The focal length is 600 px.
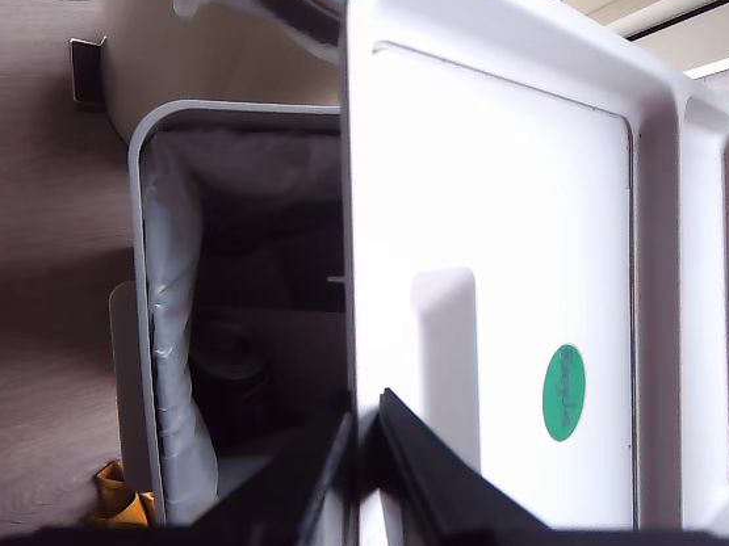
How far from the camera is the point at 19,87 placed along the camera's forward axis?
0.819m

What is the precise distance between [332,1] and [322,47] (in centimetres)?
3.2

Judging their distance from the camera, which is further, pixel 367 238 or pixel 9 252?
pixel 9 252

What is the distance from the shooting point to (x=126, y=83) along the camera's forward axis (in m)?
0.725

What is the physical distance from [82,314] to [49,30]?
40.0 cm

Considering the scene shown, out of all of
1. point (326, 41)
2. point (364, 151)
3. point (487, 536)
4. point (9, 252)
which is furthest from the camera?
point (9, 252)

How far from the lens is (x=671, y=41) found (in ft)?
1.766

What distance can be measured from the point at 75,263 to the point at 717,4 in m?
0.813

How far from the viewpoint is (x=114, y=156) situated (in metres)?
0.875

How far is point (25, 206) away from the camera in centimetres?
82.4

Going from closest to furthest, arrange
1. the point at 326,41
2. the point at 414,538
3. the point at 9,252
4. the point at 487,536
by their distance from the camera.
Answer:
the point at 487,536
the point at 414,538
the point at 326,41
the point at 9,252

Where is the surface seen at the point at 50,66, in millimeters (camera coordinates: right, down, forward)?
(-438, -289, 835)

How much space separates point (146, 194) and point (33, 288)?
686mm

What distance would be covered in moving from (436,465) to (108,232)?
873 millimetres

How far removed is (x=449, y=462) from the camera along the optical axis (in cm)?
9.5

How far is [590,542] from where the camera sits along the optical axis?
0.056 m

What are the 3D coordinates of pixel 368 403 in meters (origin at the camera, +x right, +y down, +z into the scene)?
(0.001, 0.026, 0.118)

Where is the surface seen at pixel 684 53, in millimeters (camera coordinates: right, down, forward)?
(284, -195, 539)

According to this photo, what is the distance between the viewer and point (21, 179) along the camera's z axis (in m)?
0.822

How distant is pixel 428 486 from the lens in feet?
0.287

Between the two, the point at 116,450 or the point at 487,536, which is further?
the point at 116,450

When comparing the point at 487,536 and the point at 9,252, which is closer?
the point at 487,536

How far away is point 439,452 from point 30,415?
0.892 m
